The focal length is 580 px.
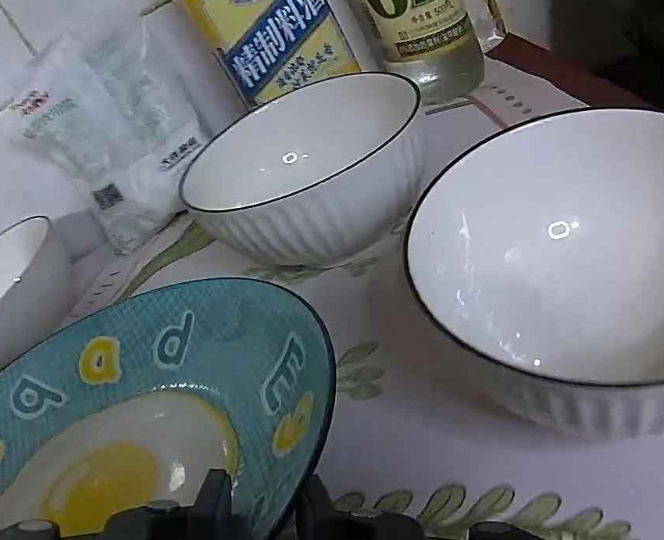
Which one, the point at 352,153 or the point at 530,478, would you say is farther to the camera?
the point at 352,153

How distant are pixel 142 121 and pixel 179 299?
17.3cm

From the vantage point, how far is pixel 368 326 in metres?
0.240

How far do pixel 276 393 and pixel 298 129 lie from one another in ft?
0.560

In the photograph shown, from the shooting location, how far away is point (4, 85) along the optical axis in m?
0.344

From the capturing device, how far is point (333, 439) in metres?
0.203

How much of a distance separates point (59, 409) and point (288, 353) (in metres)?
0.111

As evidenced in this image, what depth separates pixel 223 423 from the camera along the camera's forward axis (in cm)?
19.1

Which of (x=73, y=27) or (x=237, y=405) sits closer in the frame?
(x=237, y=405)

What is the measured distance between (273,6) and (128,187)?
0.470ft

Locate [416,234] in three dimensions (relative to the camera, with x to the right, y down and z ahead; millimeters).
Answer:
(26, -11, 174)

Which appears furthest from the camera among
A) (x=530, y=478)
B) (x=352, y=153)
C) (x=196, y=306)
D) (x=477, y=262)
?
(x=352, y=153)

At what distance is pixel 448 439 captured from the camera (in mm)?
185

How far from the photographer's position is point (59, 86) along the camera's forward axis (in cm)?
33.0

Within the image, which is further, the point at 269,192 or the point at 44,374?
the point at 269,192

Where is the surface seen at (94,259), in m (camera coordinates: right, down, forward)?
(-0.172, -0.011, 0.403)

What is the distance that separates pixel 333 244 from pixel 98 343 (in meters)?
0.107

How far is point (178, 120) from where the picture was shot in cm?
35.4

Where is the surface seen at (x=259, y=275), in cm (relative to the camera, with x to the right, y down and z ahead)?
(-3.7, 0.3, 30.2)

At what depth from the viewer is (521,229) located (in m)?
0.194

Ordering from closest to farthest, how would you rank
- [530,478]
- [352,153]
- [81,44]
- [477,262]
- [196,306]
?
1. [530,478]
2. [477,262]
3. [196,306]
4. [352,153]
5. [81,44]

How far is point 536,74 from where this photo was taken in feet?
1.134

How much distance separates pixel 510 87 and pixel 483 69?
1.21 inches
